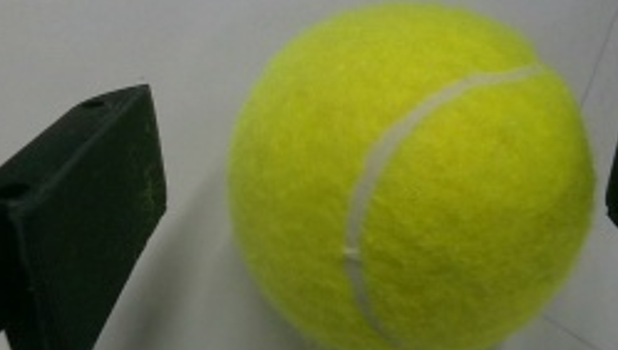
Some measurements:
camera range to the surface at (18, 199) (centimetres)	6.6
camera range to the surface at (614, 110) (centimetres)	16.6
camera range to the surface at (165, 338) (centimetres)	11.6
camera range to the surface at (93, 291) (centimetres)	7.8
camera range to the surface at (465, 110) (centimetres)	7.3
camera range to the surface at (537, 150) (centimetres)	7.5
